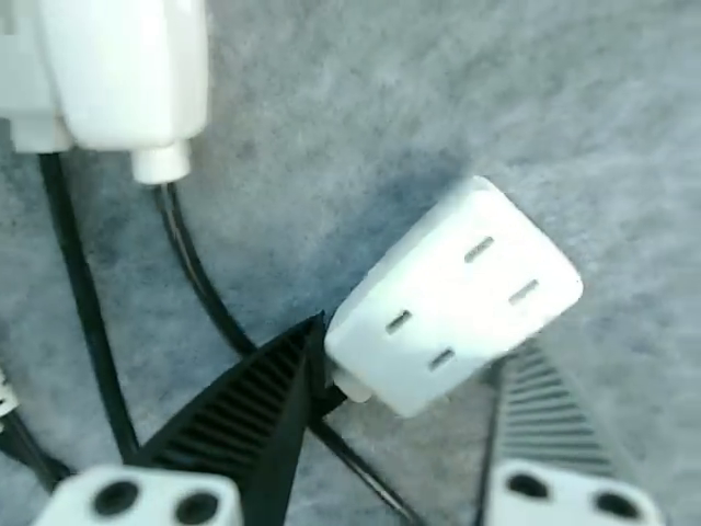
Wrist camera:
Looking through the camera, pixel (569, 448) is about 0.09 meters away.
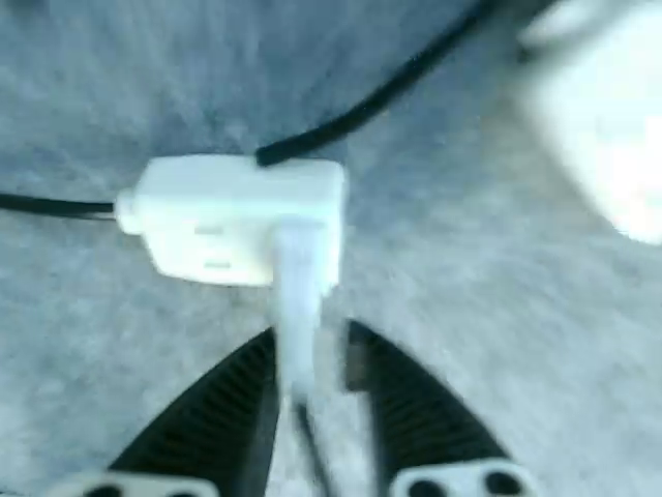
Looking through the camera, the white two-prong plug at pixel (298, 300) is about 0.12 meters away.
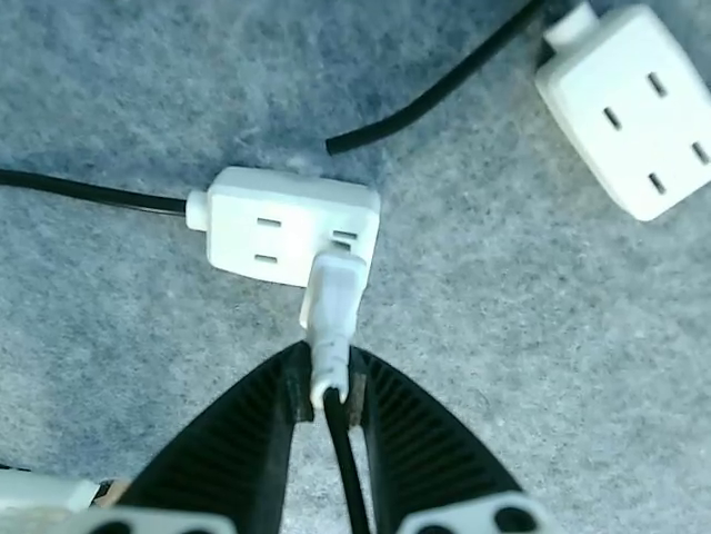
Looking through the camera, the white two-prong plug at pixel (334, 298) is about 0.13 meters away.
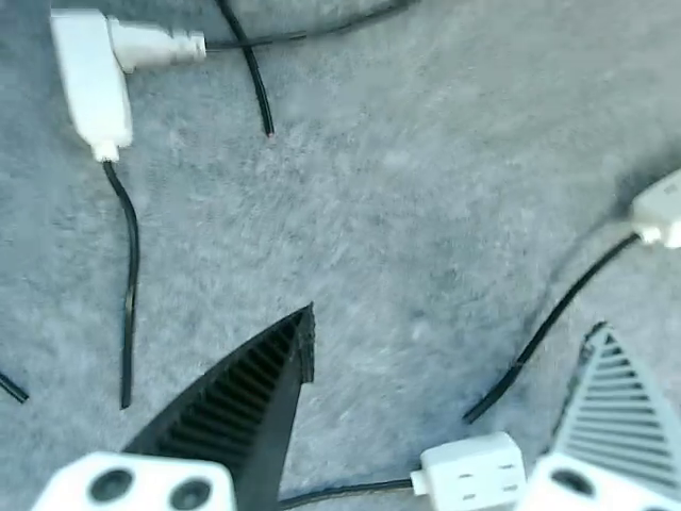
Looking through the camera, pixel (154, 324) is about 0.25 meters away.
